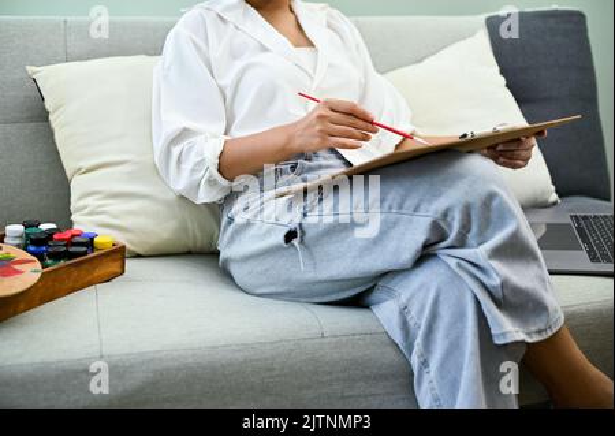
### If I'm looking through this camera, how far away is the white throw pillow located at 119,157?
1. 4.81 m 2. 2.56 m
2

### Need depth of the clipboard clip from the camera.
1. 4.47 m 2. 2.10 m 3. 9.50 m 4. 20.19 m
2

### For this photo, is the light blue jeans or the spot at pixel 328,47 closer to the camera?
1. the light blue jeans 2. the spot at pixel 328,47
1

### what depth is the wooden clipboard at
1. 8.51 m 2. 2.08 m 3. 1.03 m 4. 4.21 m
2

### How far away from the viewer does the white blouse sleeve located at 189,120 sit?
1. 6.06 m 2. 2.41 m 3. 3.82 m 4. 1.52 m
2

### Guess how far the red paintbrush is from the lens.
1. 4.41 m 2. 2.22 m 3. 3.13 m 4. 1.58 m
2

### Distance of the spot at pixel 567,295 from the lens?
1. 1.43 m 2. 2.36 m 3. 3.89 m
2

